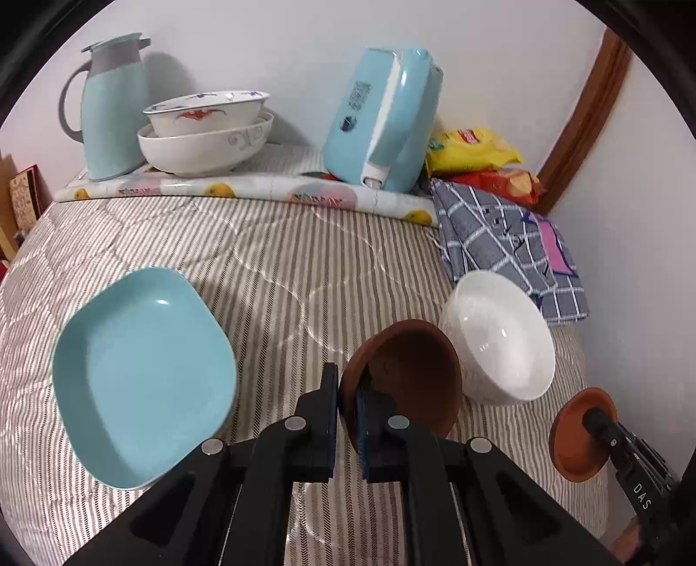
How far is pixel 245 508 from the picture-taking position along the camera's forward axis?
4.3cm

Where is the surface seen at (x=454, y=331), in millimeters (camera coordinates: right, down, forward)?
(79, 20, 180)

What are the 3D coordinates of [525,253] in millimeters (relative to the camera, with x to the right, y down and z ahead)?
(252, -69, 306)

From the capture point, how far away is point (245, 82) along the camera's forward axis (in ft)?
1.000

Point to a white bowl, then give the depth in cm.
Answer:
(500, 335), 23.0 cm

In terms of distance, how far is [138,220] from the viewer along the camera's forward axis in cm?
23.9

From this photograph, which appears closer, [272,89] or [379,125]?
[379,125]

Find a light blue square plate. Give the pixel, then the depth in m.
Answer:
(144, 375), 0.150 m

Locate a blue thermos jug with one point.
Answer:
(109, 105)

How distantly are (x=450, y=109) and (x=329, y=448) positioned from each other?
0.531m

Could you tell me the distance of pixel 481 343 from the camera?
0.232 m

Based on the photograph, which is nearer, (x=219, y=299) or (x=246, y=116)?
(x=219, y=299)

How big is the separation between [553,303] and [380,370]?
334 millimetres

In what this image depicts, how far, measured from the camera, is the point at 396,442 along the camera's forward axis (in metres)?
0.071

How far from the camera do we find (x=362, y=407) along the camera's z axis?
0.291ft

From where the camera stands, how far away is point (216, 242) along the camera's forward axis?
246 mm

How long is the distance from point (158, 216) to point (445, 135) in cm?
45.4

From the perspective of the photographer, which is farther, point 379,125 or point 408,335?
point 379,125

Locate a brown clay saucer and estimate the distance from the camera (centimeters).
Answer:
(409, 375), 13.3 centimeters

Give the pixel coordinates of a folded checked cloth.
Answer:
(509, 244)

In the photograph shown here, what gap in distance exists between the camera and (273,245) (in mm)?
260

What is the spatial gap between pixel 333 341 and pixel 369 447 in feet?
0.483

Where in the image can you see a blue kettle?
(383, 122)
